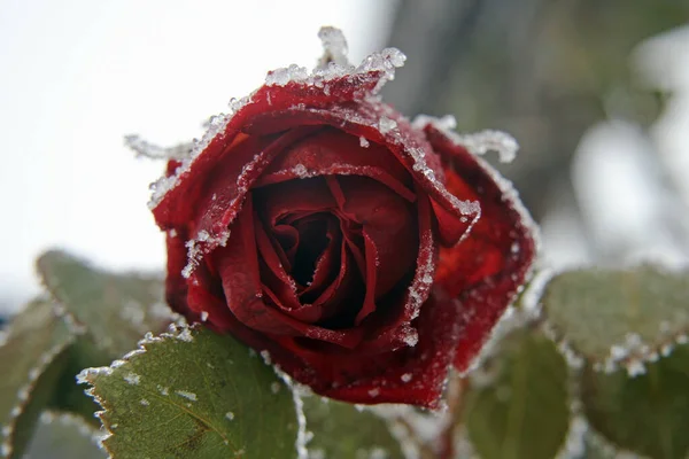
Input: What's farther from the viewpoint: the curled petal at (484,248) or the green leaf at (106,300)?
Output: The green leaf
Input: What depth would a depth sensor at the camera report for the red rose, in inches?
Output: Around 5.7 in
Input: By how much does the camera's distance to point (631,343) exceed its distance to point (253,238), in inches?
Output: Around 1.8 in
Input: Distance of point (310,248) from the lens, in inches?
Output: Around 5.8 in
Input: So is point (486,296) further from the camera than 5 in, would you say? (Y/N)
Output: Y
Input: Find the real distance, not the image one, between the red rose at (341,238) and the green leaf at (106,300). [inches]
Output: Around 3.0 in
